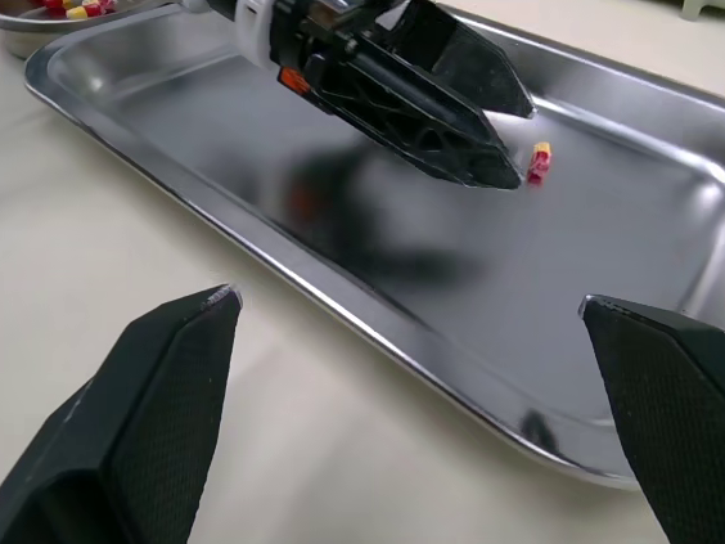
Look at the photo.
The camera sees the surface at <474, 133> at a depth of 16.5 centimetres.
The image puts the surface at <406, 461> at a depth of 12.3 centimetres.
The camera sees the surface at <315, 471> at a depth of 12.1 centimetres.
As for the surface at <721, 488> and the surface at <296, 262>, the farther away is the surface at <296, 262>.
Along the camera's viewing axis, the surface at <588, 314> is 9.8 centimetres out.
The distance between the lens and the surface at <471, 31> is 22.0 centimetres.
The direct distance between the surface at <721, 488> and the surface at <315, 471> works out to 8.5 centimetres.
